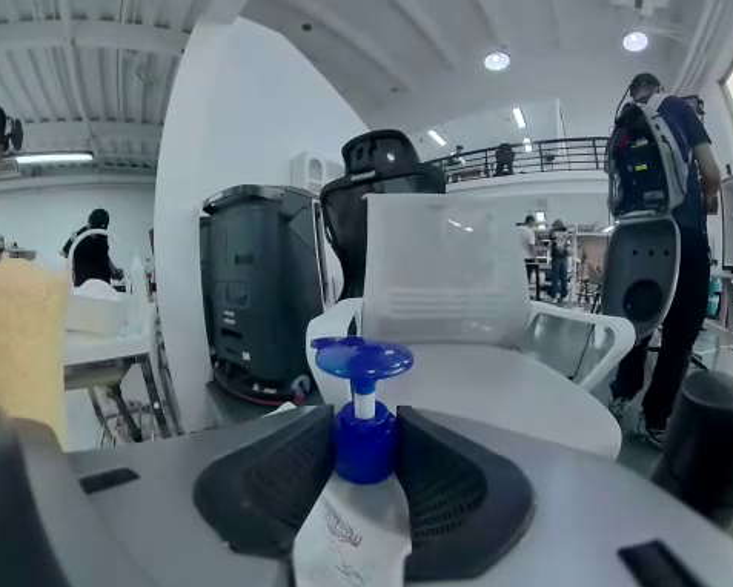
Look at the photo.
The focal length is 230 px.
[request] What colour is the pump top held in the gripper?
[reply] The pump top is blue.
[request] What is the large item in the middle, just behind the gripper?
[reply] A white office chair.
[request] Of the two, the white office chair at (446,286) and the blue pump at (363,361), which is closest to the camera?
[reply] The blue pump
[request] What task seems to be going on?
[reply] The gripper seems to be holding or moving a pump bottle.
